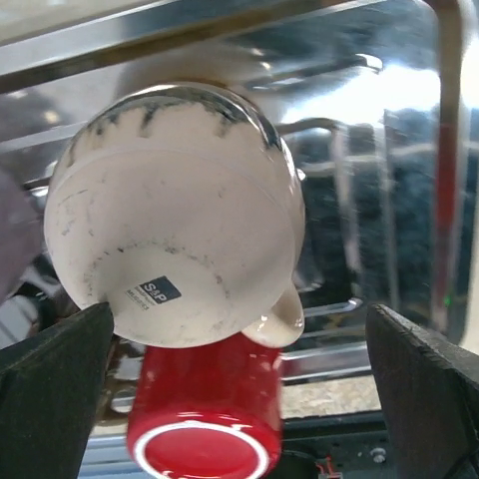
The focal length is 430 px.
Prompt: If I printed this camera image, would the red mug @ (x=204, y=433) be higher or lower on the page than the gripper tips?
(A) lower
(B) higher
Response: A

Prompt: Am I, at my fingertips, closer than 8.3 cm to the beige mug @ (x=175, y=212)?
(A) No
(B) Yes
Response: B

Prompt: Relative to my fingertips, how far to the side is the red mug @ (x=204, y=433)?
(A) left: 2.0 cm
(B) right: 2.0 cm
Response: A

